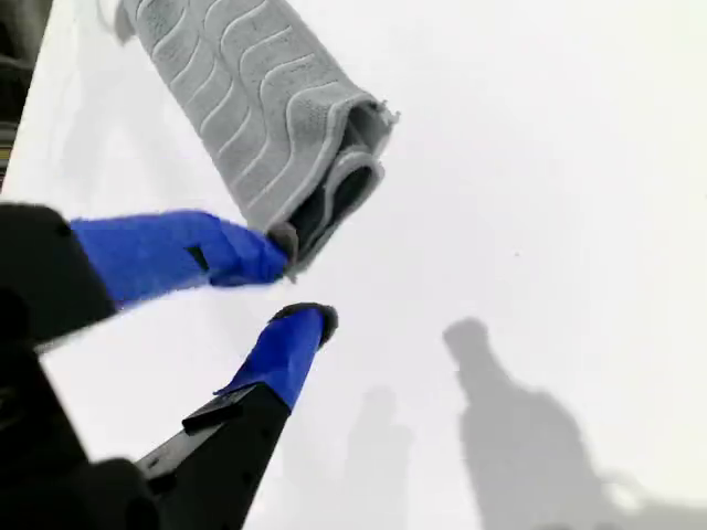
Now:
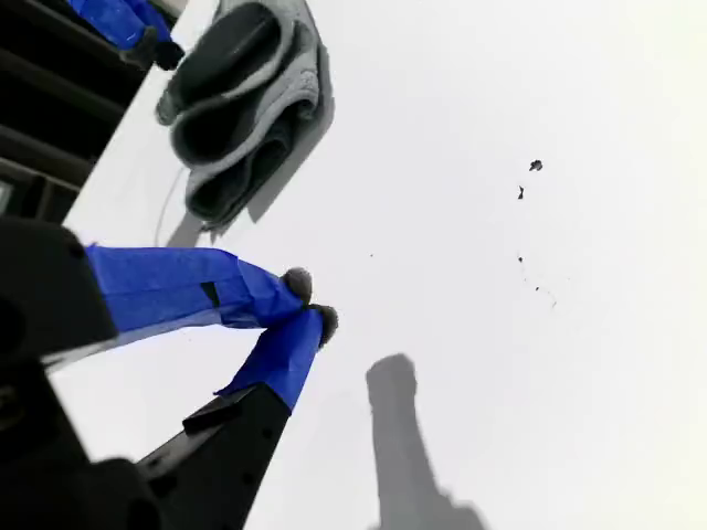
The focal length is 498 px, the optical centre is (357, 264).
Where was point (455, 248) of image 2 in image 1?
[609, 235]
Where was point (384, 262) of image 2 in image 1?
[519, 250]
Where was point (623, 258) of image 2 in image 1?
out of view
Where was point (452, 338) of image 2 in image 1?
[631, 322]
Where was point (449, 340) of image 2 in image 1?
[628, 324]
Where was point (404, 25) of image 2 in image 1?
out of view
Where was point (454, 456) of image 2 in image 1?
[664, 424]
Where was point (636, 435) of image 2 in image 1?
out of view
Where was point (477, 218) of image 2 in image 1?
[629, 203]
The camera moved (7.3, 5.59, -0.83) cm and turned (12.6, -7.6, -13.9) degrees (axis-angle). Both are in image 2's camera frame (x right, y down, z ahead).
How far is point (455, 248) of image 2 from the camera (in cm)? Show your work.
Same point in image 1: (609, 235)
Lens distortion: small
Corrected for the turn = (609, 235) rotated by (-12.6, 7.6, 13.9) degrees = (692, 424)
Parallax in x = 692 - 455 = 237 px
Pixels from centre = 692 - 357 = 335 px
Depth = (focal length * move right - pixels from centre * move ahead) / parallax = (498 * 7.3 - 335 * (-0.83)) / 237 = (3635.4 - (-278.05)) / 237 = 3913.45 / 237 = 16.5 cm
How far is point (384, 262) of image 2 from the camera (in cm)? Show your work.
Same point in image 1: (519, 250)
Lens distortion: small
Corrected for the turn = (519, 250) rotated by (-12.6, 7.6, 13.9) degrees = (586, 414)
Parallax in x = 586 - 384 = 202 px
Pixels from centre = 586 - 357 = 229 px
Depth = (focal length * move right - pixels from centre * move ahead) / parallax = (498 * 7.3 - 229 * (-0.83)) / 202 = (3635.4 - (-190.07)) / 202 = 3825.47 / 202 = 18.9 cm
